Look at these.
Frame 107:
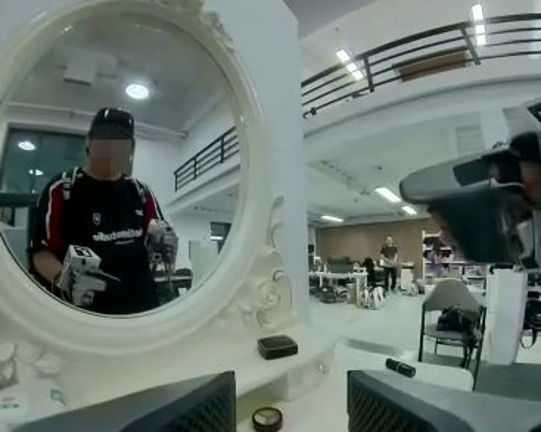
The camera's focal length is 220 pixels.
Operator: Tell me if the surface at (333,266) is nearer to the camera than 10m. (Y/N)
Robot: Y
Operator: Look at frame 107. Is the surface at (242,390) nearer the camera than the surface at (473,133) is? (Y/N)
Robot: Y
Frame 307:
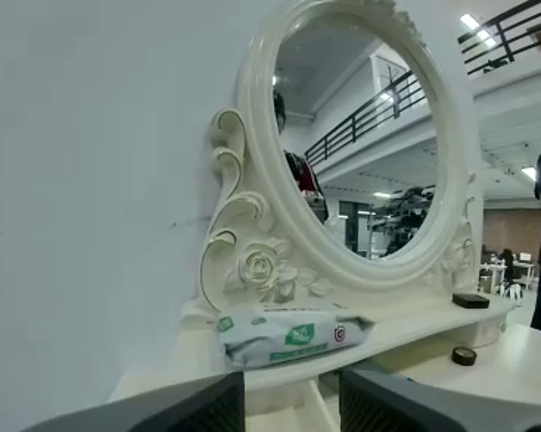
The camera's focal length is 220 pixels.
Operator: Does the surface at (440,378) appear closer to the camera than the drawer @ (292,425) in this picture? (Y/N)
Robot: N
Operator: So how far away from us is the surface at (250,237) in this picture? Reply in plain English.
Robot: Somewhere near 0.32m.
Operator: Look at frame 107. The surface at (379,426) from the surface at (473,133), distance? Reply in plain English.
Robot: Best guess: 3.21m.
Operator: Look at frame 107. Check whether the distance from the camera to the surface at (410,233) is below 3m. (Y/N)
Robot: N
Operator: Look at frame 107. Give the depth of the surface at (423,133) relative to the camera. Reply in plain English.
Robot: The camera is 2.26m from the surface at (423,133).
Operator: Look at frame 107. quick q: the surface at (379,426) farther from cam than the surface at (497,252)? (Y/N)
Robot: N
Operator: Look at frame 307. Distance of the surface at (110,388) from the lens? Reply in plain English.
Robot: Approximately 0.27m.
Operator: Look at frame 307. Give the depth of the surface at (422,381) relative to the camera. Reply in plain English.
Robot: Somewhere near 0.25m.
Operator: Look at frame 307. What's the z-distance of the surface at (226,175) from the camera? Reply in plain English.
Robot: The depth is 0.32m.
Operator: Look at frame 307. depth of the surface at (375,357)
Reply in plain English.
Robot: Depth: 0.33m.
